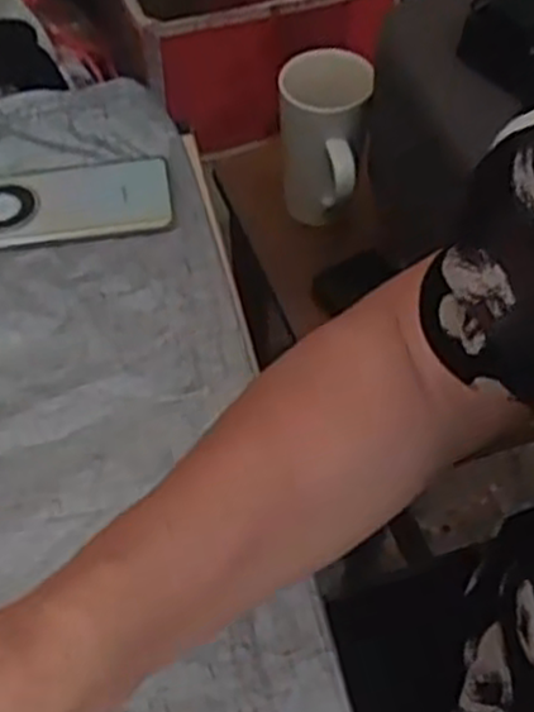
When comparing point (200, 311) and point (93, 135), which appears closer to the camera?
point (200, 311)

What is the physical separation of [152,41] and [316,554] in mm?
1011

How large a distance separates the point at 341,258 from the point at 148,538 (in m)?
0.644

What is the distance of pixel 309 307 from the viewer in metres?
0.867

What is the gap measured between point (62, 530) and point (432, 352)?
0.257 m

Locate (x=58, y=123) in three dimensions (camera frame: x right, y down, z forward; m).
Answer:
(-0.167, -0.184, 0.738)

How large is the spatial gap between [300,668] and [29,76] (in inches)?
31.08

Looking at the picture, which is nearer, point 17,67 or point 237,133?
point 17,67

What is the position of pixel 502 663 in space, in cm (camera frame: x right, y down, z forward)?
(11.5, 14.9, 43.1)

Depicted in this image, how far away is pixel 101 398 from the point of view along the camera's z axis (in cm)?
57.9

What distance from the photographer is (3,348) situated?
600mm

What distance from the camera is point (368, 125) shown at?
2.988 ft

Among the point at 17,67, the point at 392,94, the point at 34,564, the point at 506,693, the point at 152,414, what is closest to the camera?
the point at 506,693

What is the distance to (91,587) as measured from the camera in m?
0.257

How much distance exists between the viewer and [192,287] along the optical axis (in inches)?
25.12

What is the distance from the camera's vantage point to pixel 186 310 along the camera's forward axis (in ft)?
2.044

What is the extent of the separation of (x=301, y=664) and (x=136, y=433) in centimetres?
18.3

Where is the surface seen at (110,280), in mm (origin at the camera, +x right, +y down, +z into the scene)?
(-111, -53, 646)

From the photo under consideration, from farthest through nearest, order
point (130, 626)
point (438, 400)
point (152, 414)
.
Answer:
1. point (152, 414)
2. point (438, 400)
3. point (130, 626)

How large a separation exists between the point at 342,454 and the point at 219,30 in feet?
3.394

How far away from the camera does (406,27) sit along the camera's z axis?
839 millimetres

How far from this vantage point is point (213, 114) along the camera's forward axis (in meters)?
1.333

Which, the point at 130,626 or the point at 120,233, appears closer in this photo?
the point at 130,626
